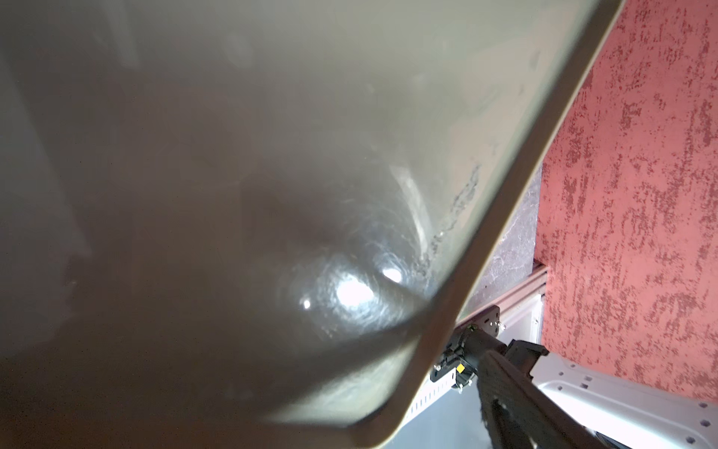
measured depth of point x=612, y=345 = 0.55 m
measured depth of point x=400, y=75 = 0.07 m
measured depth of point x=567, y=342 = 0.63 m
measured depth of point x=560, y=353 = 0.65 m
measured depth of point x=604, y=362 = 0.57 m
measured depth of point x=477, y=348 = 0.44 m
